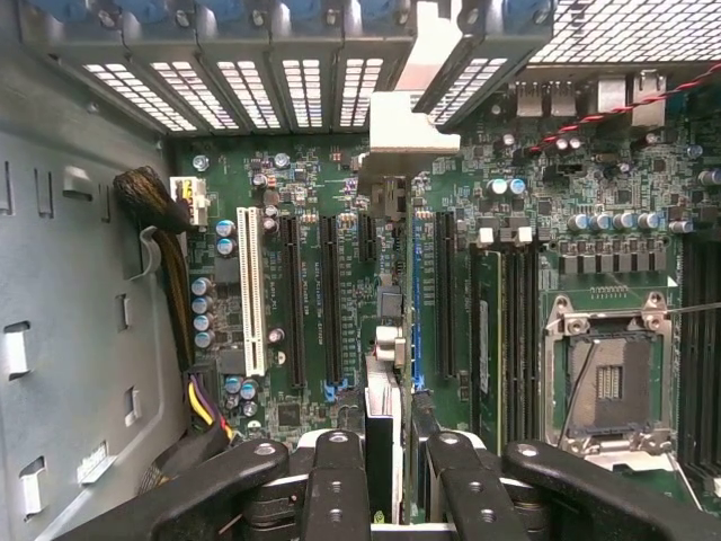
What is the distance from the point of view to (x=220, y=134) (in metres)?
0.23

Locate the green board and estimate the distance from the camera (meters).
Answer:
(338, 180), 0.235 meters

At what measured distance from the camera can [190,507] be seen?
0.08 m

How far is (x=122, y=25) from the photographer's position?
0.392 feet

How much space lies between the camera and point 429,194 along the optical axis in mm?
238

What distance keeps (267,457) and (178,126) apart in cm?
16.7

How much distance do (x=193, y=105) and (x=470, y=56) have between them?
0.358 feet

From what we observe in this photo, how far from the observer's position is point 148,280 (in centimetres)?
20.1

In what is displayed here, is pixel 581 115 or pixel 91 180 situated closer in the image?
pixel 91 180

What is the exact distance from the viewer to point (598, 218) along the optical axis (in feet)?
0.78

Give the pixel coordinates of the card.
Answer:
[383,382]

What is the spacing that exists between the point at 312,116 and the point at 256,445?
149 mm

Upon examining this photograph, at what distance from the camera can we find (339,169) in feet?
0.77

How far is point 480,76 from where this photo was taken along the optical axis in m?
0.16

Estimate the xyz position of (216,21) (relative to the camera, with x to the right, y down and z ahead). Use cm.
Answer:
(-3.9, -7.0, 12.1)

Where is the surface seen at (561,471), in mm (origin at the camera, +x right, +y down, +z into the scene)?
(43, 41, 93)

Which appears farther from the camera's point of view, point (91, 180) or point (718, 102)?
point (718, 102)

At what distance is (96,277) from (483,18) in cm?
15.3

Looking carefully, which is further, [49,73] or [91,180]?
[91,180]
